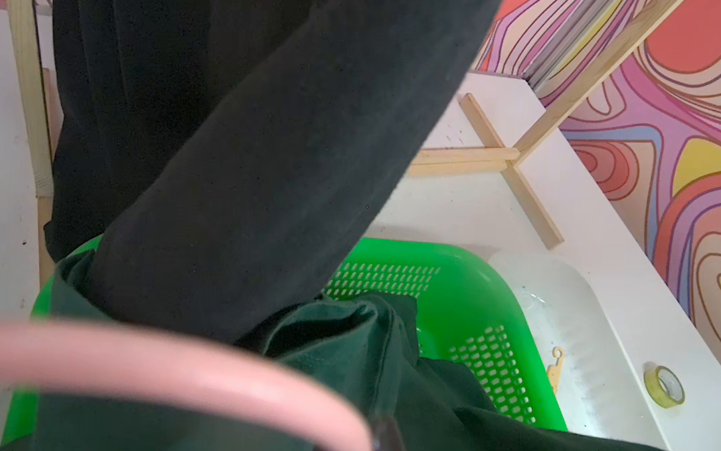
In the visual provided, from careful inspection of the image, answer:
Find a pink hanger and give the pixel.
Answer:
(56, 350)

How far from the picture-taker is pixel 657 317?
663mm

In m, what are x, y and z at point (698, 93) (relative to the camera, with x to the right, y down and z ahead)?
(0.537, -0.197, 0.707)

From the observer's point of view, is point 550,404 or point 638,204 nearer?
point 550,404

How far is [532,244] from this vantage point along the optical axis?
637 mm

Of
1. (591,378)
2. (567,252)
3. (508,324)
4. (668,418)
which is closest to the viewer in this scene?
(508,324)

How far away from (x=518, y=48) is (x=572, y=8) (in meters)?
0.114

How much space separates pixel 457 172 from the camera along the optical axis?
0.650 meters

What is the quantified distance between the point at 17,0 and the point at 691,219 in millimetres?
883

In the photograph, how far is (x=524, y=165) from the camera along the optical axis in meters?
0.726

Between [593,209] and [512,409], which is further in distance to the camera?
[593,209]

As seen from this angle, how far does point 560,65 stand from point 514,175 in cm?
36.5

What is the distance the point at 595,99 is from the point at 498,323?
619 millimetres

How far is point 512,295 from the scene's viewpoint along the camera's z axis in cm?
42.8

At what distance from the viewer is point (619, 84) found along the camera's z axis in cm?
81.1

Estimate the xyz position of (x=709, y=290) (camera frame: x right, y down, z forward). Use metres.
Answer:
(0.547, 0.093, 0.721)

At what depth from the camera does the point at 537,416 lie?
385 mm

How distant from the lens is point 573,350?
53.9 centimetres
